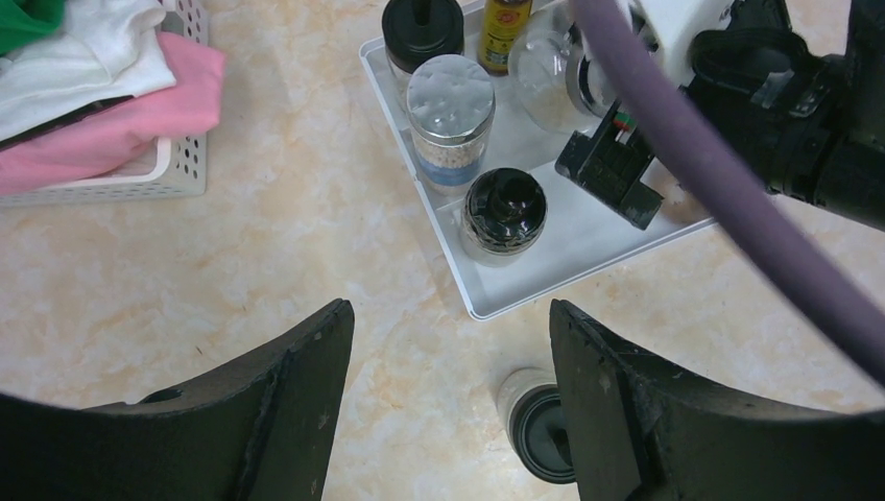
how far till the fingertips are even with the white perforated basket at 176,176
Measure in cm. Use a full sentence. To be level with the white perforated basket at 176,176, the gripper must still advance 21.4 cm.
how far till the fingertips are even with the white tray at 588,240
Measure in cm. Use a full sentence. To be level with the white tray at 588,240, the gripper must still advance 20.2 cm.
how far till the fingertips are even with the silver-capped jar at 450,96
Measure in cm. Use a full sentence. To be level with the silver-capped jar at 450,96, the gripper must still advance 17.7 cm.
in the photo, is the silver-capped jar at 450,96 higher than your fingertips Yes.
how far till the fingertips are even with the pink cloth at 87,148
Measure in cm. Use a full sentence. To be level with the pink cloth at 87,148, the gripper must still advance 18.7 cm.
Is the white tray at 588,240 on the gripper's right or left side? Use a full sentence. To reach the white tray at 588,240, the hand has to go right.
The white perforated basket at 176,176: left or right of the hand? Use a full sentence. In this image, the white perforated basket at 176,176 sits on the gripper's left.
